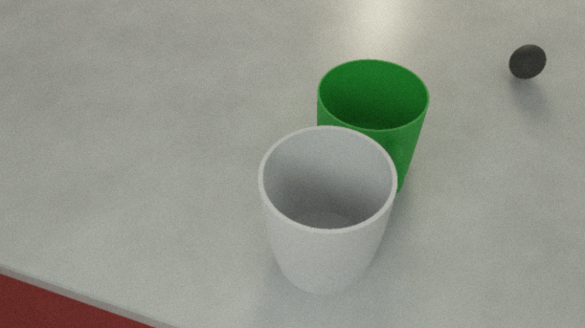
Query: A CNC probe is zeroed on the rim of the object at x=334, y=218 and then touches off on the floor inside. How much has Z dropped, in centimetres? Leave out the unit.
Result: 10.0
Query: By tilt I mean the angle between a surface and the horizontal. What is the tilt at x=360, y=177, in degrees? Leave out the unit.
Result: 88
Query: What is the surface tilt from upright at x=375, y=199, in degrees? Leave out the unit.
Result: 2
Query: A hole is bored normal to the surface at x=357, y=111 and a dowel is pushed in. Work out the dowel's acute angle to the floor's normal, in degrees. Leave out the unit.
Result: 89
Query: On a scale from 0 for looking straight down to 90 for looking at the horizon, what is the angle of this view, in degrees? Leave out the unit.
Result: 41
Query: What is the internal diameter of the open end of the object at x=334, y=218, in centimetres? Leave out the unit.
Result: 8.7
